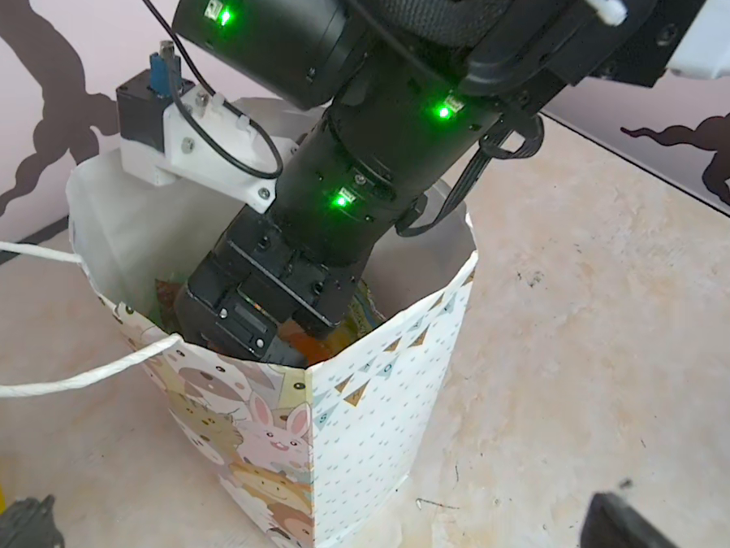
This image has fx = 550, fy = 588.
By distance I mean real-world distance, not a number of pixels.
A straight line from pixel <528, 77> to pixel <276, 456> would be 0.220 m long.
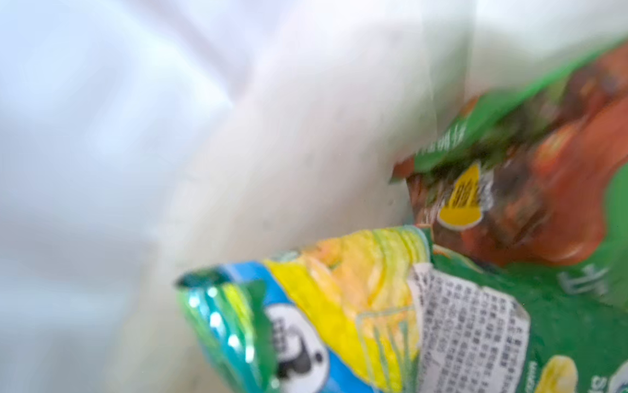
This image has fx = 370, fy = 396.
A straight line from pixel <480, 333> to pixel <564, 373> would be 0.024 m long.
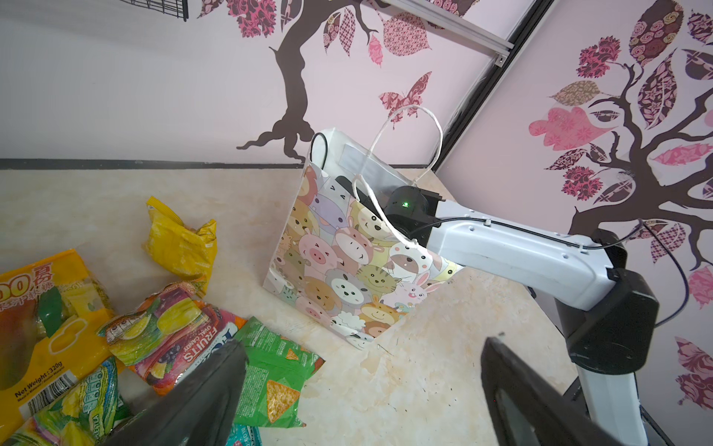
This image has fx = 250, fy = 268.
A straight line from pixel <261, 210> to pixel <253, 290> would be 0.182 m long.
